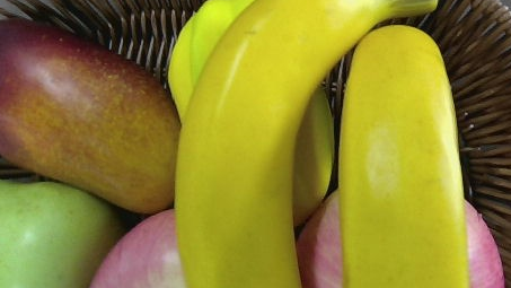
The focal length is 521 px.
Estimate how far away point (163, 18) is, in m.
0.270
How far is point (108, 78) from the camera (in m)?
0.226
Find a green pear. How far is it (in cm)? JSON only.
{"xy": [20, 264], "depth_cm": 21.3}
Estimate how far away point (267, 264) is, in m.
0.159
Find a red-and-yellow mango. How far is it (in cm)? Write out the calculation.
Location: (72, 118)
Opposite edges: (47, 177), (98, 45)
Size in pixels = sqrt((98 - 47)^2 + (177 - 45)^2) = 142 px
Real size ≈ 6.1 cm
Distance = focal length * real size / size in pixels = 521 * 6.1 / 142 = 22.4 cm
